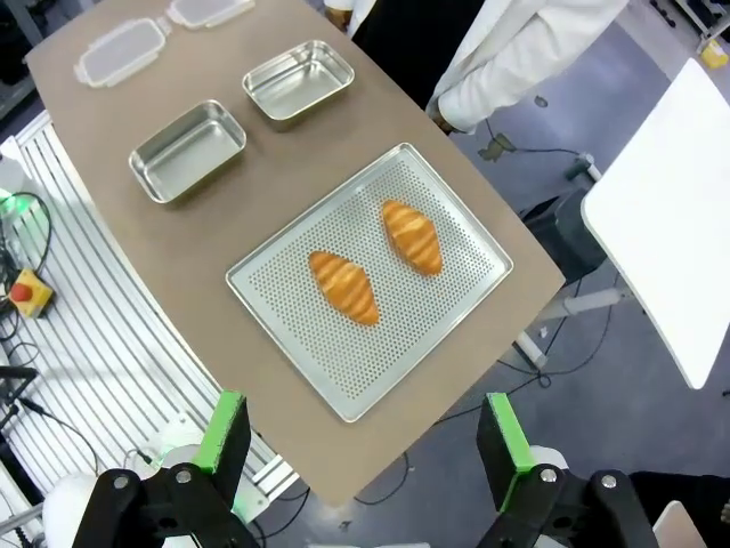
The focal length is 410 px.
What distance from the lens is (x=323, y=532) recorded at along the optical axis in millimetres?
1398

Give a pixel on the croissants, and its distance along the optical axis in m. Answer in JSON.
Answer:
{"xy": [345, 288], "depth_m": 0.622}

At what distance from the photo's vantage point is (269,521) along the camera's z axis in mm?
1366

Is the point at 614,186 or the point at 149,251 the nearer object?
the point at 149,251

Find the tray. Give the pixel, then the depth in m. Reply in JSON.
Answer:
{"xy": [456, 297], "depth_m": 0.699}

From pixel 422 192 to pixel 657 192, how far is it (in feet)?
2.16

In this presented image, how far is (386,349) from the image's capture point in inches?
26.00

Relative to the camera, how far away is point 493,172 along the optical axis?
71.40 inches

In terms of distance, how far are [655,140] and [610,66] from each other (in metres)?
1.89

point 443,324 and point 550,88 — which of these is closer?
point 443,324

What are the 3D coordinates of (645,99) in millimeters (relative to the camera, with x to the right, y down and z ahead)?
(1933, -1267, 2200)

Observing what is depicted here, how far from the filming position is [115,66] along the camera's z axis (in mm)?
666

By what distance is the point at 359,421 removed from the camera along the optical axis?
24.93 inches

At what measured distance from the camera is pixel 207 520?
7.7cm

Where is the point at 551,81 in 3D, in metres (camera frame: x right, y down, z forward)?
(1.066, -1.157, 2.020)

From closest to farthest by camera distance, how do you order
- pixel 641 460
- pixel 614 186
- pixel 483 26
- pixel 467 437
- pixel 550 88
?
pixel 483 26
pixel 614 186
pixel 467 437
pixel 641 460
pixel 550 88

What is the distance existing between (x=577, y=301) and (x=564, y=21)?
887 millimetres

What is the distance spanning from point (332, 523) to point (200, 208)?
1.30 metres

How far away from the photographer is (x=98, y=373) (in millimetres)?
688
